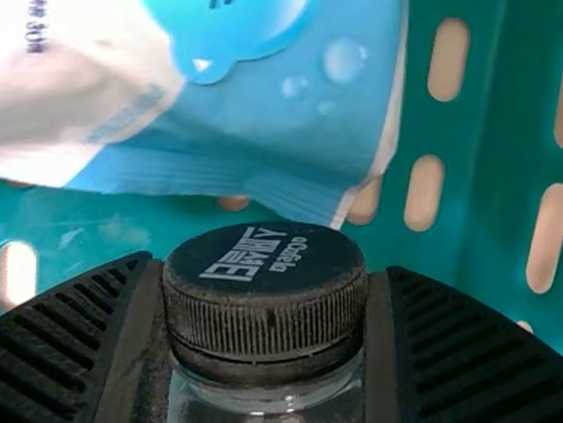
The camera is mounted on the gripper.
[request] How far away from the viewer does the point at column 344, row 92 sit? Use a full sentence.
[reply] The estimated depth of the point at column 344, row 92 from the camera is 4.6 inches.
[request] At what distance from the camera does the point at column 228, row 98 appear? Use a full sentence.
[reply] In this image, the depth of the point at column 228, row 98 is roughly 4.5 inches.
[request] Depth reading at the point at column 560, row 98? Use a full sentence.
[reply] In camera coordinates, the point at column 560, row 98 has a depth of 5.2 inches.
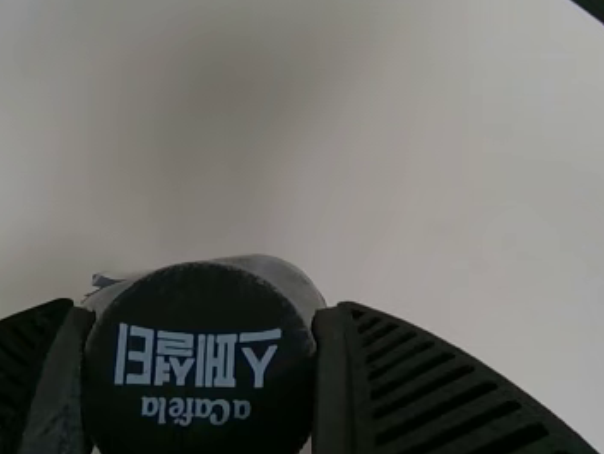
[request] How far away from the viewer does the coffee bottle at pixel column 201, row 393 sit? Use a full sentence.
[reply] The estimated depth of the coffee bottle at pixel column 201, row 393 from the camera is 4.2 inches.
[request] At what distance from the camera does the point at column 288, row 324 appear? Use a full sentence.
[reply] In this image, the depth of the point at column 288, row 324 is roughly 4.4 inches.
[request] Depth reading at the point at column 543, row 21? Use a full sentence.
[reply] In camera coordinates, the point at column 543, row 21 has a depth of 14.3 inches.
